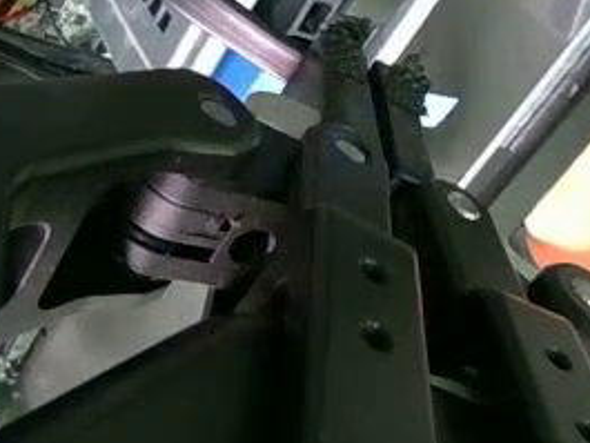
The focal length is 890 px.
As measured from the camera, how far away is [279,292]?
0.318 feet

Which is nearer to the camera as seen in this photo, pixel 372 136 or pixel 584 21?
pixel 372 136

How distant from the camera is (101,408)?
0.238 ft

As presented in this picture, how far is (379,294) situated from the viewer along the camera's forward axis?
0.090 m

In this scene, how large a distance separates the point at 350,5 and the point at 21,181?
0.387ft

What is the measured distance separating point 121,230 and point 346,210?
0.028m

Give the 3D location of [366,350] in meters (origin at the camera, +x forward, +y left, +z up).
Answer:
(0.081, -0.006, -0.012)

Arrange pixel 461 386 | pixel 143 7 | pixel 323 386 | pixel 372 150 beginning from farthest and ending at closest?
pixel 143 7 > pixel 372 150 > pixel 461 386 > pixel 323 386

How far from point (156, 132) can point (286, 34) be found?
92mm

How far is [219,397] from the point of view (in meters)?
0.079

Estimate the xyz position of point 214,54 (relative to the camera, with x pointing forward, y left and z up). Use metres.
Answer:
(0.191, 0.017, 0.037)

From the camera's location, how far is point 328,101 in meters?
0.137

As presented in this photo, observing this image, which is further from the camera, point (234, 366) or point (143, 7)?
point (143, 7)

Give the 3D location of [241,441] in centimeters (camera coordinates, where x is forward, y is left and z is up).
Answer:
(7.6, 0.5, -1.8)

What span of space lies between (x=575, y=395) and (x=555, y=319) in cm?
1.4

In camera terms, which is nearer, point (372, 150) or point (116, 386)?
point (116, 386)

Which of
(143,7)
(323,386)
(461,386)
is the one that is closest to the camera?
(323,386)

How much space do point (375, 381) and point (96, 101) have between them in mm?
47

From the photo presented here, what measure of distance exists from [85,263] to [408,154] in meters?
0.053

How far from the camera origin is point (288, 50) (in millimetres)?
177

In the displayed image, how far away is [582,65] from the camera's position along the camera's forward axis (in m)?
0.215

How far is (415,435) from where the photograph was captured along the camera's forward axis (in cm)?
7.4

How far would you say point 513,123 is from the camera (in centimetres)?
22.4
